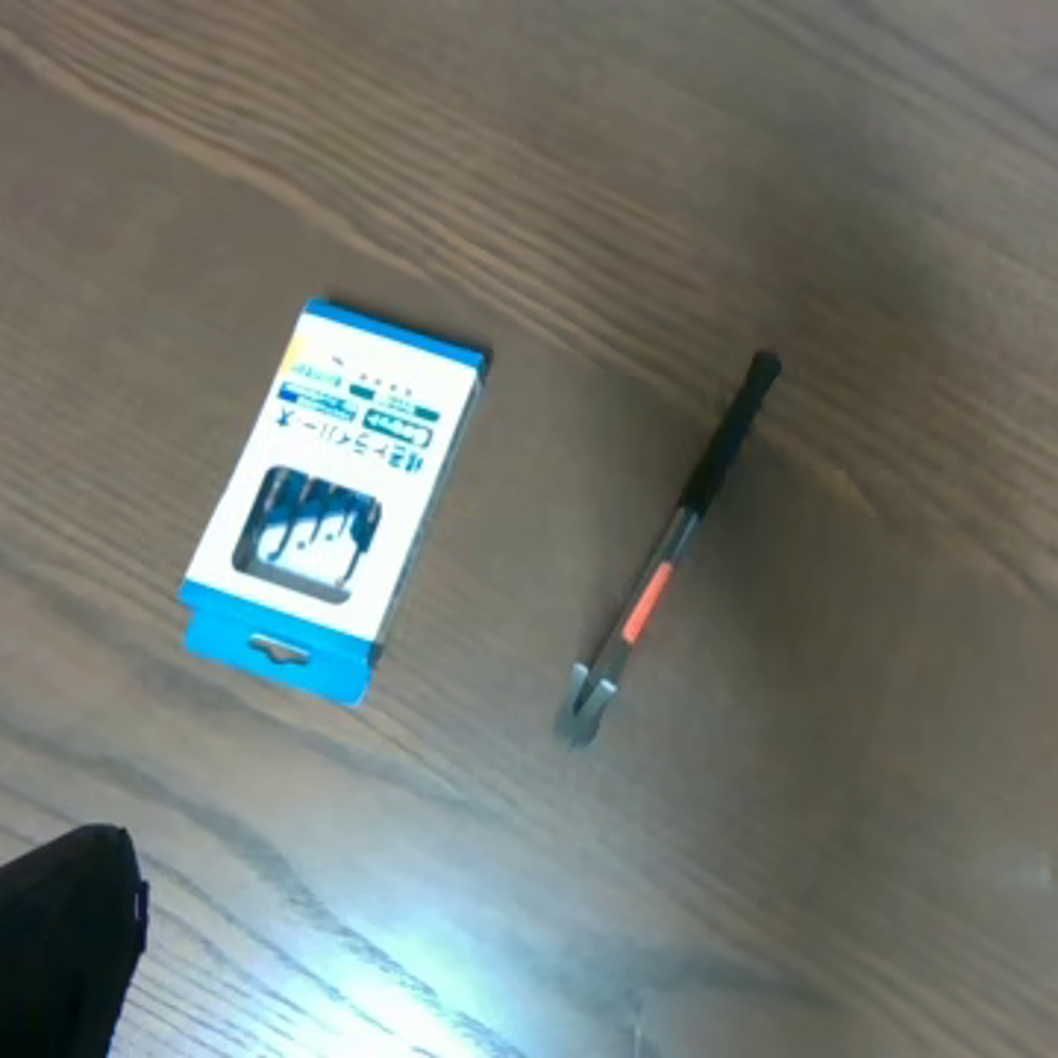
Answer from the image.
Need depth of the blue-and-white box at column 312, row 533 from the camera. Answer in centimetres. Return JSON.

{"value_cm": 37.4}

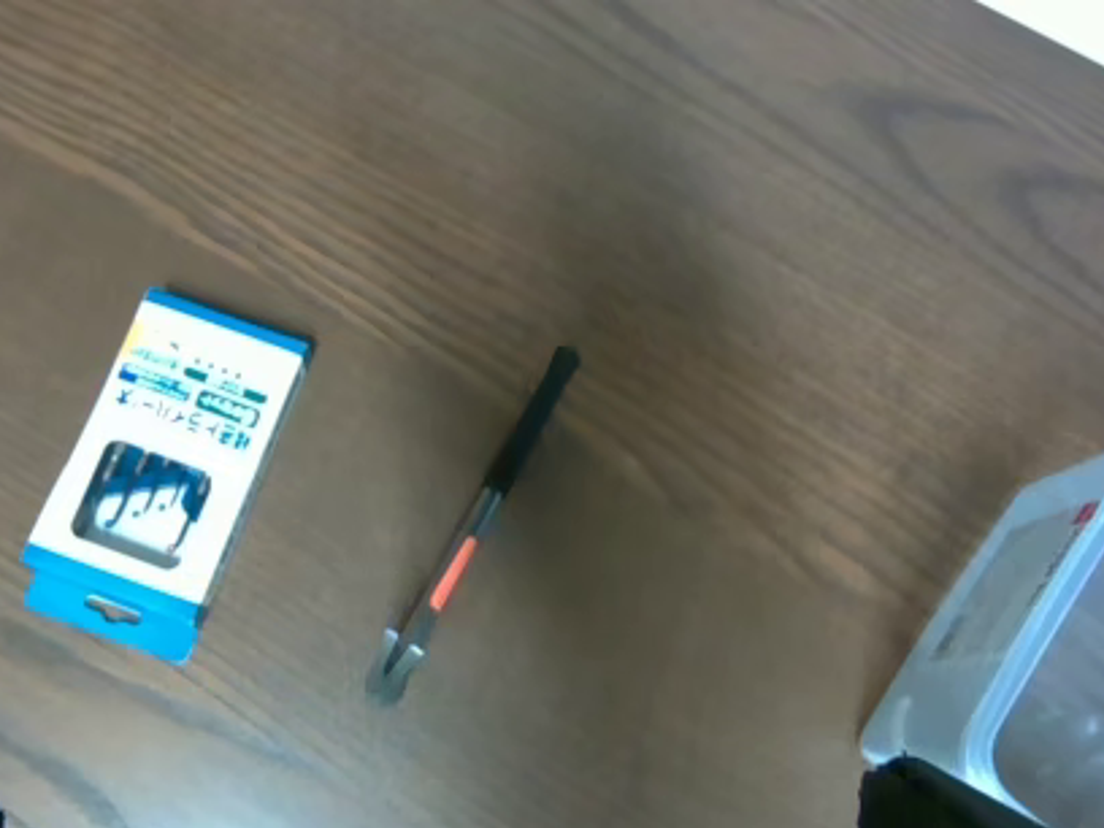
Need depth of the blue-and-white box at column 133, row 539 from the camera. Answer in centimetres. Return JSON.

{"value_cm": 37.2}

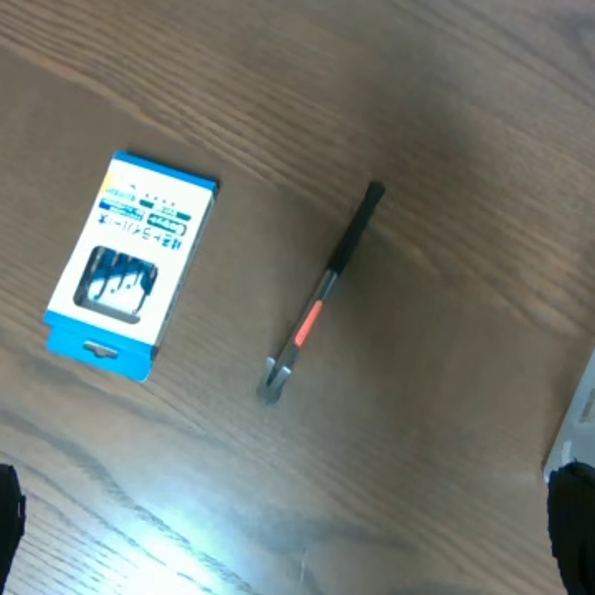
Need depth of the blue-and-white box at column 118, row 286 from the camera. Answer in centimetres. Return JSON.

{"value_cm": 37.1}

